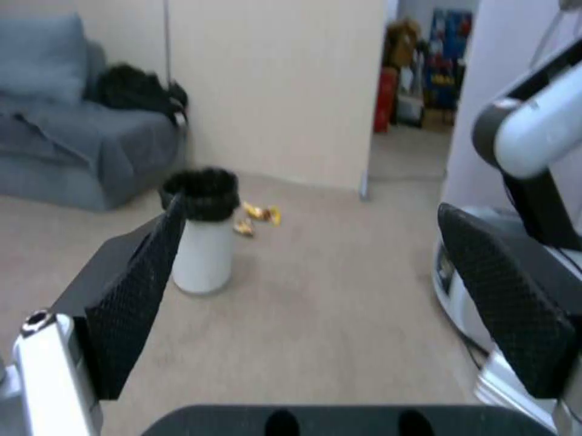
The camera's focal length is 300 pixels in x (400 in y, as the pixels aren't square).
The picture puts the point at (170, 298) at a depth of 36.9 in.
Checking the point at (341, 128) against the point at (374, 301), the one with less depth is the point at (374, 301).
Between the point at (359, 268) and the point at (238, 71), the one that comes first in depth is the point at (359, 268).
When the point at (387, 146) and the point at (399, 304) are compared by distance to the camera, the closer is the point at (399, 304).
